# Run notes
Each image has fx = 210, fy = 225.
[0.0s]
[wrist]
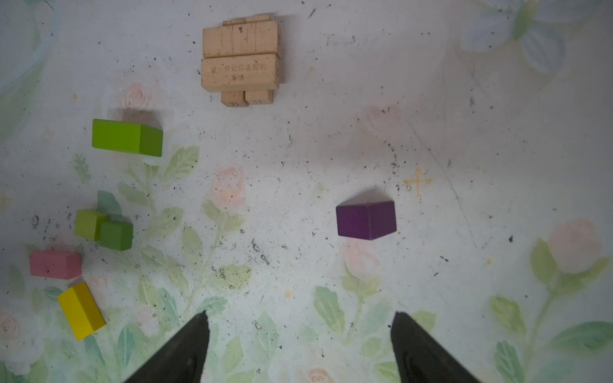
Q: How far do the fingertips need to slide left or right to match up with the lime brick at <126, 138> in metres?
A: 0.179 m to the left
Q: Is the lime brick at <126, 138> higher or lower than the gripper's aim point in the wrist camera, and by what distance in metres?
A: 0.043 m up
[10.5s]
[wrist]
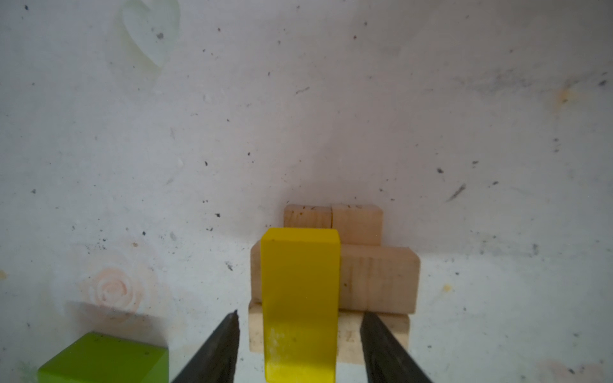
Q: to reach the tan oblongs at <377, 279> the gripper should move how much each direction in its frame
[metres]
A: 0.035 m to the right / 0.017 m up / 0.008 m forward
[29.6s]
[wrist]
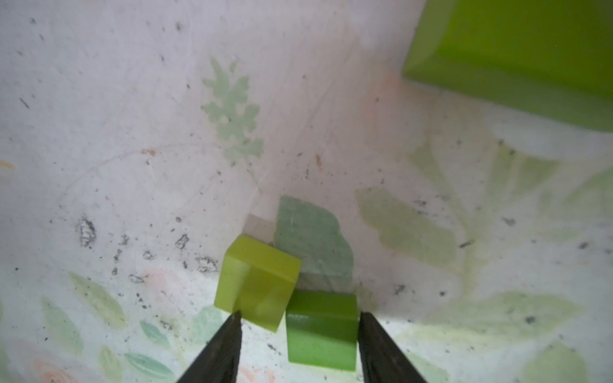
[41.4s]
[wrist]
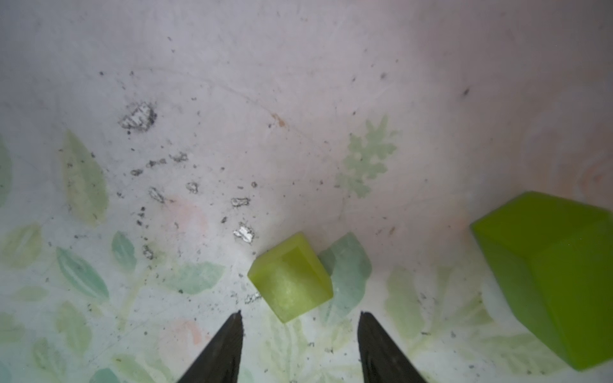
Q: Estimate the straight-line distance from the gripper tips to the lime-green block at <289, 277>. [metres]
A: 0.019 m
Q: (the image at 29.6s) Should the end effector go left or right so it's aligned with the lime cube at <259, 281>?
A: Left
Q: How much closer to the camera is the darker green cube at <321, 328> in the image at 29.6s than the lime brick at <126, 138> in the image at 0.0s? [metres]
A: 0.135 m
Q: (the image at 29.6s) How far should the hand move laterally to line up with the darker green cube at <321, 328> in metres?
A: 0.010 m to the right
